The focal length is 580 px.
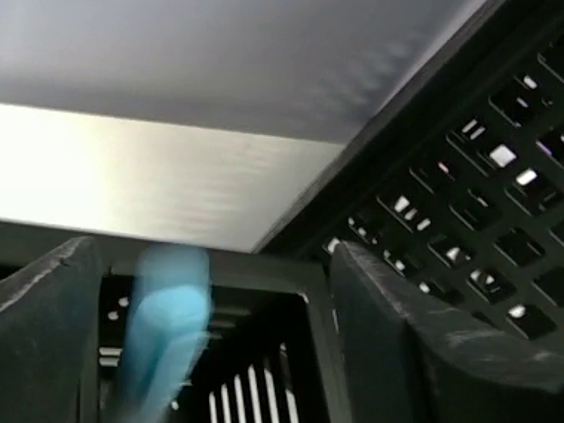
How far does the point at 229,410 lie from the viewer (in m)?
0.245

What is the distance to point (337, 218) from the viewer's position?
25.4 centimetres

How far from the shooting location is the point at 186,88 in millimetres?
407

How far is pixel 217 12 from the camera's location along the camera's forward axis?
13.98 inches

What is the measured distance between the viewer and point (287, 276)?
21.3 centimetres

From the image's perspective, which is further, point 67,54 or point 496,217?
point 67,54

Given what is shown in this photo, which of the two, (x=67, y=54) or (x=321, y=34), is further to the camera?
(x=321, y=34)

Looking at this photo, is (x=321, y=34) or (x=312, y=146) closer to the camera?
(x=321, y=34)

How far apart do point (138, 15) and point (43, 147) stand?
9.8 centimetres

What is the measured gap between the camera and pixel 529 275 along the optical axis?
22.8 cm

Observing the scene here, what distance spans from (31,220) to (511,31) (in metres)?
0.255

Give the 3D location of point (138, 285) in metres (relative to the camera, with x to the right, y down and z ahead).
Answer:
(-0.046, 0.024, 0.185)

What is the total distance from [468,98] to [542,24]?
0.032 meters

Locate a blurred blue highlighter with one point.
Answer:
(159, 346)

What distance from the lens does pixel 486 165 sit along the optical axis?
211 millimetres

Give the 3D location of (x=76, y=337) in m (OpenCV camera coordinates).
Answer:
(-0.047, 0.029, 0.131)

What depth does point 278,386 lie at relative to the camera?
21.8 cm

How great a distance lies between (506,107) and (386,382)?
12.7 cm
